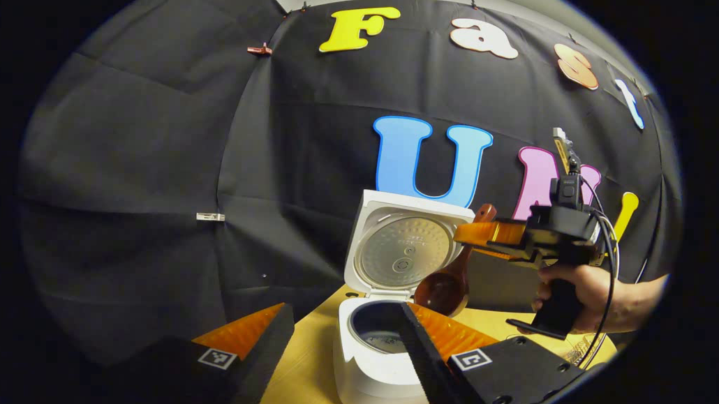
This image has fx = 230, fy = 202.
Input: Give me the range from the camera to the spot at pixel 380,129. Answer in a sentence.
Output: The spot at pixel 380,129 sits about 61.3 cm away.
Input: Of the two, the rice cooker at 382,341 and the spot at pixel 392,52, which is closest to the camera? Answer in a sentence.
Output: The rice cooker at 382,341 is in front.
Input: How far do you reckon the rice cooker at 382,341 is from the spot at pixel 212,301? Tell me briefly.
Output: Approximately 57.6 cm.
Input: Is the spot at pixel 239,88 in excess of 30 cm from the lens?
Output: Yes
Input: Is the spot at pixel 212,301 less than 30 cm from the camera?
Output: No
